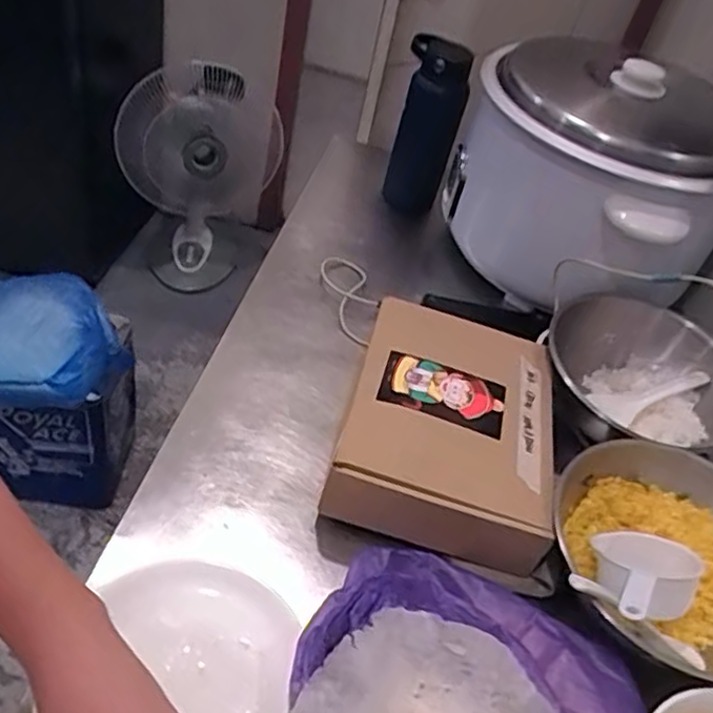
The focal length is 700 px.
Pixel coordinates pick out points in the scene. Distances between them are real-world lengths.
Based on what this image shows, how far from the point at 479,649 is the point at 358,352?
14.91 inches

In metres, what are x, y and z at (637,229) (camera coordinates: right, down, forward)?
(0.317, -0.143, 0.784)

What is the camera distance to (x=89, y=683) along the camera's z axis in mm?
365

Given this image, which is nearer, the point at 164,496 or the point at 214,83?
the point at 164,496

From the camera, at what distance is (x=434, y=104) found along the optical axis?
3.205 feet

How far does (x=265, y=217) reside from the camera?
2.229 meters

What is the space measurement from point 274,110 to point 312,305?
1.233m

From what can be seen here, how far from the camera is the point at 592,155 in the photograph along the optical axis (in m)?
0.744

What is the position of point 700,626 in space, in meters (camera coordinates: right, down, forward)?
(0.316, 0.247, 0.638)

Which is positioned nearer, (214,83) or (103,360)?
(103,360)

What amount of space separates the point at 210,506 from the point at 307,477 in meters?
0.098

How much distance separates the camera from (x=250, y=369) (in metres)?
0.784

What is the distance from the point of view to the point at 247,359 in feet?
2.609

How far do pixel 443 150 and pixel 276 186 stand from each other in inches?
50.46

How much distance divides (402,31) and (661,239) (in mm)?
713

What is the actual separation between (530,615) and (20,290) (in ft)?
3.459

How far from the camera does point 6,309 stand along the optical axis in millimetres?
1224

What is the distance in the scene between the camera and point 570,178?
2.639 feet

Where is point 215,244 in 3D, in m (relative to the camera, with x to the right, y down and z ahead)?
(-0.414, -0.327, 2.035)

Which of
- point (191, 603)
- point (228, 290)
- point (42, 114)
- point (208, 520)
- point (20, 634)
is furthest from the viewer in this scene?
point (228, 290)

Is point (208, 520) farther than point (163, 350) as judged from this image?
No

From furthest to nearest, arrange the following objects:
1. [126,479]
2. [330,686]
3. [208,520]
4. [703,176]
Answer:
[126,479] → [703,176] → [208,520] → [330,686]

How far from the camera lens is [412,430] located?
646 millimetres
